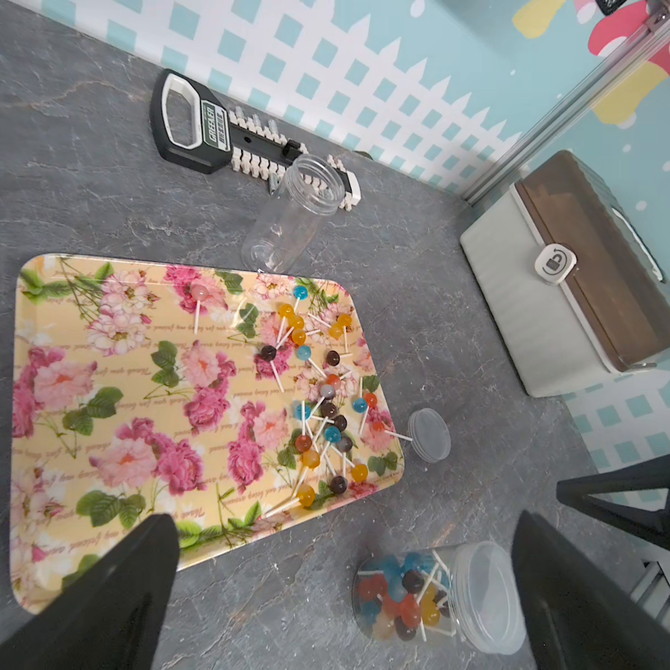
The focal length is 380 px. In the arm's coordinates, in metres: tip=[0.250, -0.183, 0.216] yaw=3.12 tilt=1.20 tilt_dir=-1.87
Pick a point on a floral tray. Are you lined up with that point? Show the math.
Floral tray: at (154, 422)
Going straight down, the gripper lands at: (148, 587)
Gap right in the image: about -0.024 m
Gap up in the image: about 0.093 m
Image right, in the arm's axes = (cos(yaw), sin(yaw)) = (cos(3.12), sin(3.12)) = (-1.000, 0.022)
Image up, in the arm's axes = (-sin(yaw), cos(yaw)) = (-0.022, -1.000)
Move = gap right * image right + gap up * image up = -0.024 * (-1.000, 0.022) + 0.093 * (-0.022, -1.000) = (0.022, -0.094) m
Goal = tip + move = (0.250, -0.183) + (0.022, -0.094) = (0.272, -0.277) m
Distance to move = sqrt(0.022^2 + (-0.094)^2) = 0.097 m
Lined up (within 0.02 m)? 0.097 >= 0.02, so no
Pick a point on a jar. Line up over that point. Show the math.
Jar: at (433, 596)
Going straight down, the gripper lands at: (148, 587)
Gap right in the image: about 0.161 m
Gap up in the image: about -0.003 m
Image right, in the arm's axes = (cos(yaw), sin(yaw)) = (cos(3.12), sin(3.12)) = (-1.000, 0.022)
Image up, in the arm's axes = (-sin(yaw), cos(yaw)) = (-0.022, -1.000)
Move = gap right * image right + gap up * image up = 0.161 * (-1.000, 0.022) + (-0.003) * (-0.022, -1.000) = (-0.161, 0.007) m
Goal = tip + move = (0.250, -0.183) + (-0.161, 0.007) = (0.089, -0.176) m
Distance to move = sqrt((-0.161)^2 + 0.007^2) = 0.161 m
Lined up already (within 0.02 m)? 0.161 >= 0.02, so no
